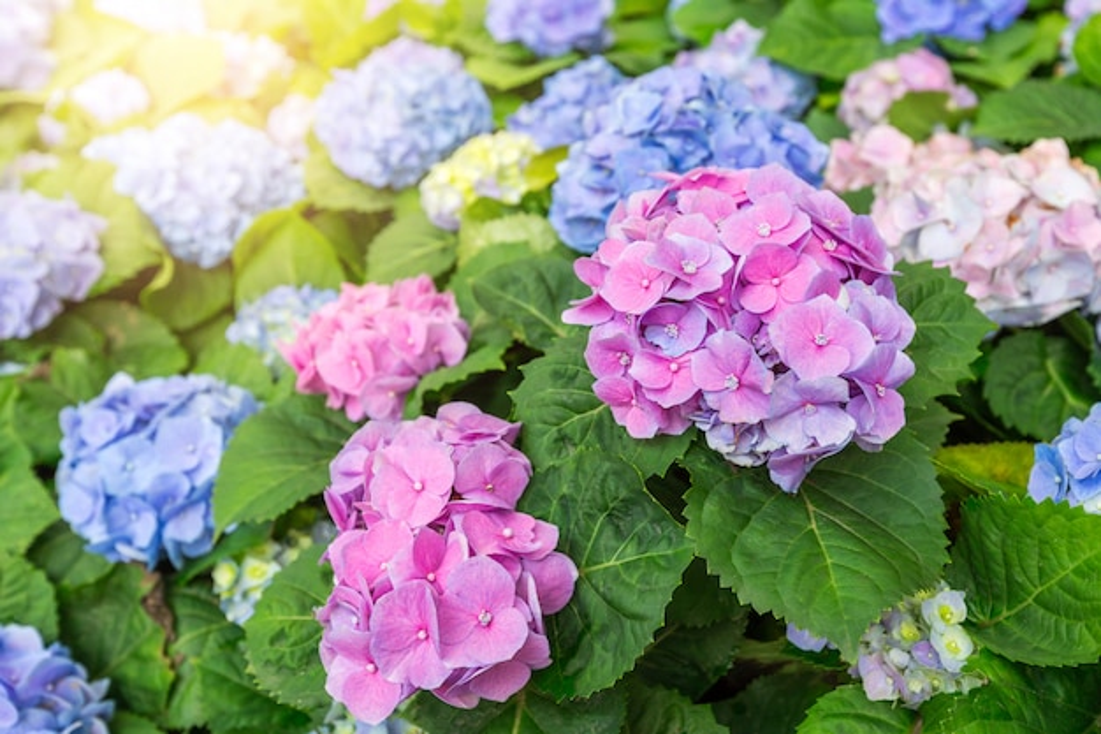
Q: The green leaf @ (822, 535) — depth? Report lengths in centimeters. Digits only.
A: 71.5
